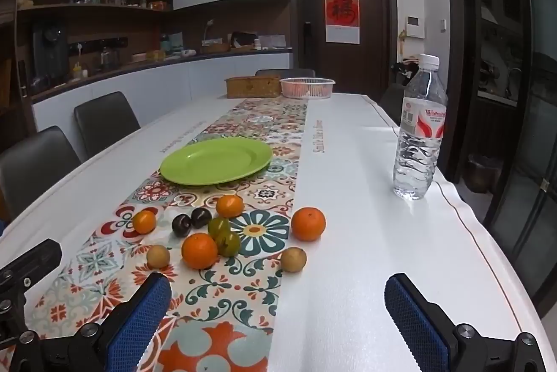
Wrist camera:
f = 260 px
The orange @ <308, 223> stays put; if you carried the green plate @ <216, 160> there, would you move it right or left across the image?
Right.
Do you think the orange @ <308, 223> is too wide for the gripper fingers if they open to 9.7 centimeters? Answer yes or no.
No.
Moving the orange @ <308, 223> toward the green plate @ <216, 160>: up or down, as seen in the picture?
Up.
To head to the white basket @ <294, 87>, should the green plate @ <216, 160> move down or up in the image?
Up.
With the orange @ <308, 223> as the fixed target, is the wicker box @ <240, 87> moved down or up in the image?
Down.
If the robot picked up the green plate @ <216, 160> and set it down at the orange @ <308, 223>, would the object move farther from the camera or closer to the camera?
Closer.
